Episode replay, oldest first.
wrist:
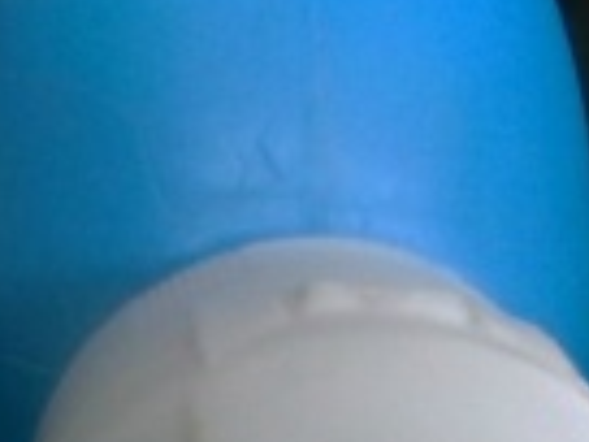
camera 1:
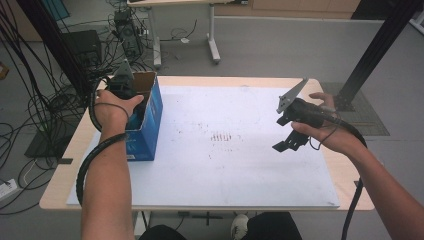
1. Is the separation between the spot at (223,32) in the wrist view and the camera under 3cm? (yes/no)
no
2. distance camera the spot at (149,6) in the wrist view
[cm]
about 6.9cm
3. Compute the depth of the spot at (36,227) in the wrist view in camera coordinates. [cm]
about 6.9cm
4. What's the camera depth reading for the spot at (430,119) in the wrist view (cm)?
about 7.3cm
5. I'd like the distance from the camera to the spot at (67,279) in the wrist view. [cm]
about 6.8cm
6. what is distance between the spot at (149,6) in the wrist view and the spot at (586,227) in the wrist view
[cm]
about 4.0cm
